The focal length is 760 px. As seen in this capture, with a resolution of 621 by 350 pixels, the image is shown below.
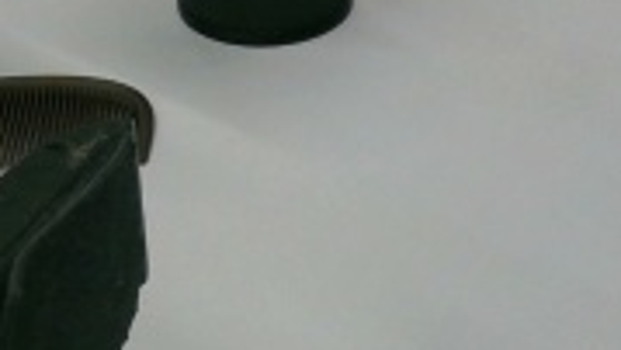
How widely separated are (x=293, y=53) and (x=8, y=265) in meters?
0.270

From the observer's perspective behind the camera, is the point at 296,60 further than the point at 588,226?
Yes

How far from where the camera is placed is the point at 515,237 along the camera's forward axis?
24.3cm

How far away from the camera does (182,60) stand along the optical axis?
0.325m

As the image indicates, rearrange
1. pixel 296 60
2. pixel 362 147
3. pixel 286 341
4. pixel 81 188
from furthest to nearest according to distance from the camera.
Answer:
pixel 296 60
pixel 362 147
pixel 286 341
pixel 81 188

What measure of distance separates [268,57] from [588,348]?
181 millimetres

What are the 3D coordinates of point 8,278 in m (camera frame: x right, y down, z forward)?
(-0.025, 0.008, 0.065)

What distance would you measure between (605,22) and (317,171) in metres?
0.171

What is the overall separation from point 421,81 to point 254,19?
0.077 meters

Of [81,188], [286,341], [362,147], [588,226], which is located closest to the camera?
[81,188]

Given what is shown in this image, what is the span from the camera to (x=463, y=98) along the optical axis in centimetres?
30.0

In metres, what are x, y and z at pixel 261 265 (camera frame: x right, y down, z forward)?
(-0.014, 0.027, 0.238)

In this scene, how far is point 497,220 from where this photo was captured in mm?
249

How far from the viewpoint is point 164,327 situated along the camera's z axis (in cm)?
22.2

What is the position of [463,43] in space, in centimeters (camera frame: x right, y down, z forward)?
(6.9, -5.9, 33.2)

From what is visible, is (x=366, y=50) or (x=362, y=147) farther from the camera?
(x=366, y=50)

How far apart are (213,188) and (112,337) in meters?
0.178

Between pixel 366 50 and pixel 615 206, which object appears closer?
pixel 615 206

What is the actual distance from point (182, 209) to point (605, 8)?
22.8 cm

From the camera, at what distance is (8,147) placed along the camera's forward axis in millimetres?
277

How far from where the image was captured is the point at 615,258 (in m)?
0.234

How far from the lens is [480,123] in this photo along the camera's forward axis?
288mm

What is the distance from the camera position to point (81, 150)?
86mm
